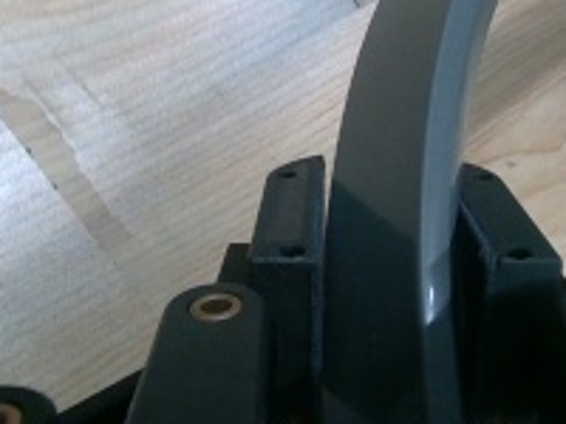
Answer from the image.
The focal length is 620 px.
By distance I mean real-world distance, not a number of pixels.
Going straight from the spot at pixel <7, 120> to the spot at pixel <162, 179> covers 3.8 centimetres.
From the lens, the spot at pixel <312, 340> is about 8.1 centimetres away.
The distance from the camera to the spot at pixel <290, 46> is 17.0 centimetres.
